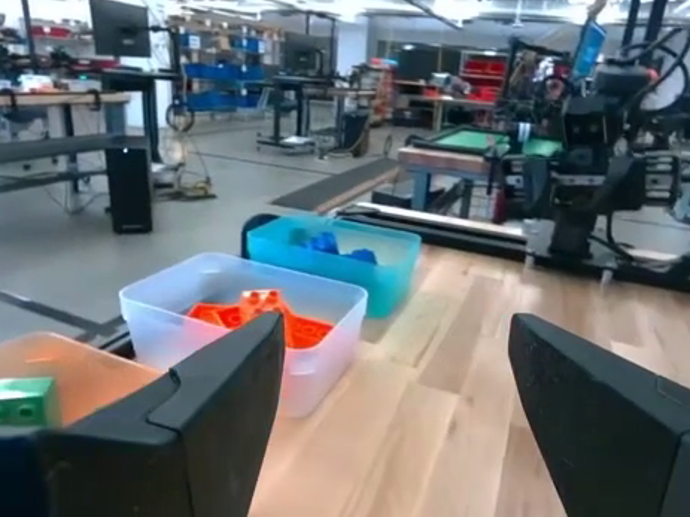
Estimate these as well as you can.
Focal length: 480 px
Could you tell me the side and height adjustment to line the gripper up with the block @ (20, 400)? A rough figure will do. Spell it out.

twenty centimetres left, eleven centimetres down

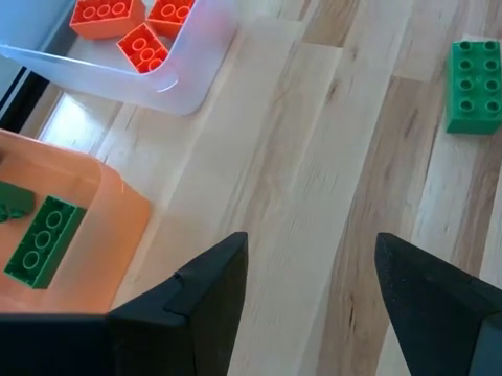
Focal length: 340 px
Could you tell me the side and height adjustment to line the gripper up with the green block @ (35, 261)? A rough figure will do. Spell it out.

twenty centimetres left, eight centimetres down

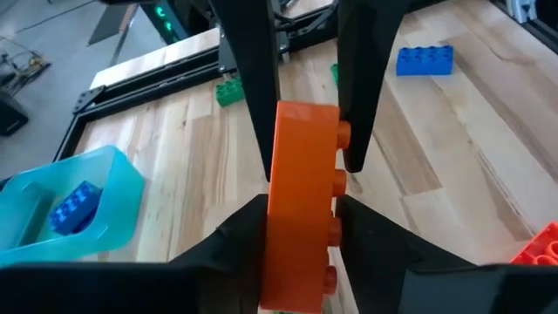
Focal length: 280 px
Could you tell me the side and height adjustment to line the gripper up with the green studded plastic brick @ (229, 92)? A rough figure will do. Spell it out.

nine centimetres left, zero centimetres up

